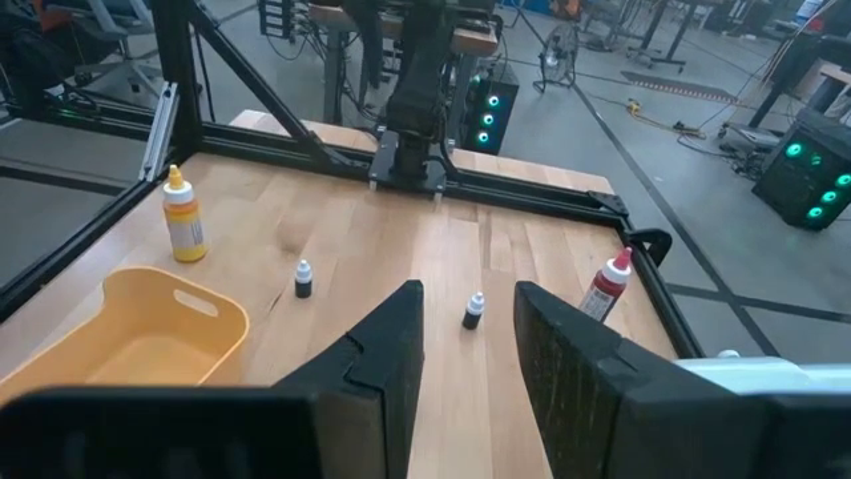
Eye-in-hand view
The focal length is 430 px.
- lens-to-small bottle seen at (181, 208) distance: 0.463 metres.
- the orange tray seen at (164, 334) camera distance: 0.413 metres.
